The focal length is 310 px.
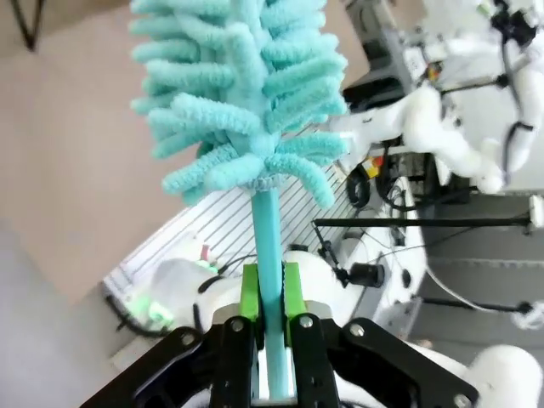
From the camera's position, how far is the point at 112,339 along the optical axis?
1190 millimetres

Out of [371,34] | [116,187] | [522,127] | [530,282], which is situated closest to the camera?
[116,187]

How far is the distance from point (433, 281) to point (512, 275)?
0.85 meters

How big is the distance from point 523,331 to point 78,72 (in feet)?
10.16

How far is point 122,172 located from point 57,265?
7.45 inches

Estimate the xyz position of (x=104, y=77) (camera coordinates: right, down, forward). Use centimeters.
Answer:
(-29.0, -22.5, 43.9)

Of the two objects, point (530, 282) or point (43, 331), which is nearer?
point (43, 331)

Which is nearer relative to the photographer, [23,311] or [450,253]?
[23,311]

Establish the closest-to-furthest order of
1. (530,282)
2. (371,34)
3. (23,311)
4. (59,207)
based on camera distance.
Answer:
1. (59,207)
2. (23,311)
3. (371,34)
4. (530,282)

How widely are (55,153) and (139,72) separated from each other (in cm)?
20.9

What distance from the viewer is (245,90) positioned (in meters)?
0.09

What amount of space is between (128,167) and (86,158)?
77 mm

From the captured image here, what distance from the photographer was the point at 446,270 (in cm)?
287.5

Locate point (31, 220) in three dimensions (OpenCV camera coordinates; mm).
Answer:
(-366, 17, 362)

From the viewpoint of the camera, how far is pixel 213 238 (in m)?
0.77

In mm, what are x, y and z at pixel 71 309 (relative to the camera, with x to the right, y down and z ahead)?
(-867, 428, 1073)

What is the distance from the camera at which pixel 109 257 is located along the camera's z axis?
0.45m

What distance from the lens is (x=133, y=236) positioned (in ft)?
1.59

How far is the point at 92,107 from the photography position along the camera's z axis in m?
0.43

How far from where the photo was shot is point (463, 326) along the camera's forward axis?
7.440 ft

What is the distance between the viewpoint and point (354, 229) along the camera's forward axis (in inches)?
45.29

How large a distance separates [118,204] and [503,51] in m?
0.96
